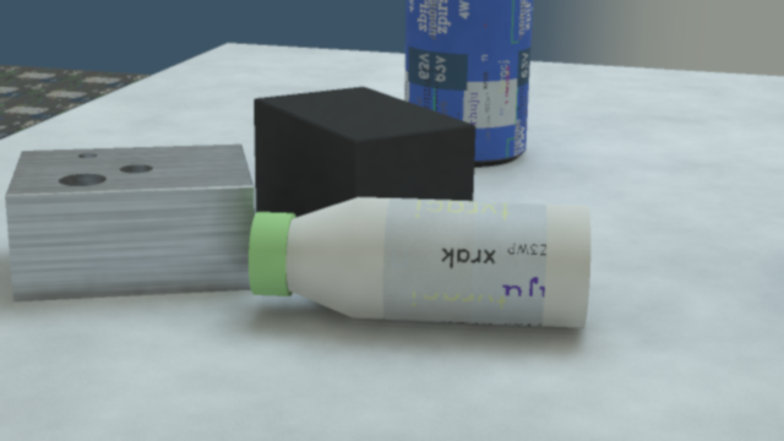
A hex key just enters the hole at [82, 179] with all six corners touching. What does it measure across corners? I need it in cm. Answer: 2 cm.
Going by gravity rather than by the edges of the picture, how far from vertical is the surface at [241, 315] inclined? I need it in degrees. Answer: 90°.
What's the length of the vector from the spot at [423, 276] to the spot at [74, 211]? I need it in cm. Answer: 13 cm.
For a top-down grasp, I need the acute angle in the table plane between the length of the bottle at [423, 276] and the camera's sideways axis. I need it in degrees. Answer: 5°.
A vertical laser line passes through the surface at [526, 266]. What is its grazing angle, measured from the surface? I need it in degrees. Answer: 17°.
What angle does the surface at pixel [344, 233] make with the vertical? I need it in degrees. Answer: 40°.
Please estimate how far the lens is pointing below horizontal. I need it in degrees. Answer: 18°.
